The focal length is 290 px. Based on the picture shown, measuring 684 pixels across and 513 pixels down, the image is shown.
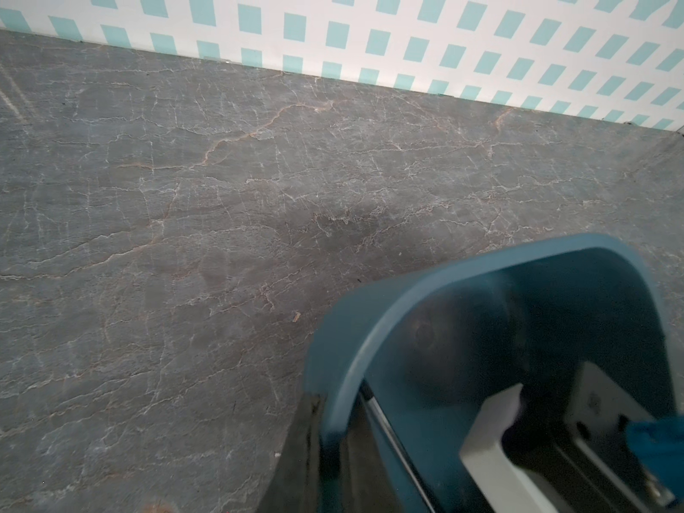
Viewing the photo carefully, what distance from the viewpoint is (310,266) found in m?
0.27

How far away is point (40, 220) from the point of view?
228 millimetres

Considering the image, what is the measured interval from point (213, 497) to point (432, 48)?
54.5 cm

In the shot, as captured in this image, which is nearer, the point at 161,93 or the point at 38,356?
the point at 38,356

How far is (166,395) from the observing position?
0.20m

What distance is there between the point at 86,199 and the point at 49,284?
0.260 ft

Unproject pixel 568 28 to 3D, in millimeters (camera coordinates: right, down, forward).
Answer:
(327, -310, 427)

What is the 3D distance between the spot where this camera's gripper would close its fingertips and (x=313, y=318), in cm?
15.1

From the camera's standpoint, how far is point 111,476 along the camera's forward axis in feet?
0.56

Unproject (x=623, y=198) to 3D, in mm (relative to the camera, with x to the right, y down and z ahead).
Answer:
(403, -78, 432)

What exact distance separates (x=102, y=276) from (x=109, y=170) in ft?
0.36

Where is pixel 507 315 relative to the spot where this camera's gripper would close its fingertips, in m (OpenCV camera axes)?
(0.105, -0.015, 0.084)

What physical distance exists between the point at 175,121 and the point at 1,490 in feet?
1.02

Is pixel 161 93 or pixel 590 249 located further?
pixel 161 93

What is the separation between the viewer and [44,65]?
0.31 m

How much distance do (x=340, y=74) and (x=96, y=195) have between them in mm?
365

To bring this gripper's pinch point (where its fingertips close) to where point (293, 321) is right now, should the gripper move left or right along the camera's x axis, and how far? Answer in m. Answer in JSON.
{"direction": "left", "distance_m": 0.036}

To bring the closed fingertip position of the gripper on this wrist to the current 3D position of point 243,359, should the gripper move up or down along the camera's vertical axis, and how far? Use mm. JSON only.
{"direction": "down", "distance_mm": 25}

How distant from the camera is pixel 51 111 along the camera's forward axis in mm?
280

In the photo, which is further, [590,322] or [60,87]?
[60,87]

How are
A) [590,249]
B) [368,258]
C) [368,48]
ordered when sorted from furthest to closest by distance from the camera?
[368,48] → [368,258] → [590,249]

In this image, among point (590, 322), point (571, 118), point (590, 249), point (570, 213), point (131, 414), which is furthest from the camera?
point (571, 118)

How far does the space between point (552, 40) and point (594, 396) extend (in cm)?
54.0

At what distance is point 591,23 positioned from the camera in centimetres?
42.5

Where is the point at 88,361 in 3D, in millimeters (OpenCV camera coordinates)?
(-179, 69, 193)

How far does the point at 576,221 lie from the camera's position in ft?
1.26

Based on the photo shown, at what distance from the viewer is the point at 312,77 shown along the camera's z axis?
40.8cm
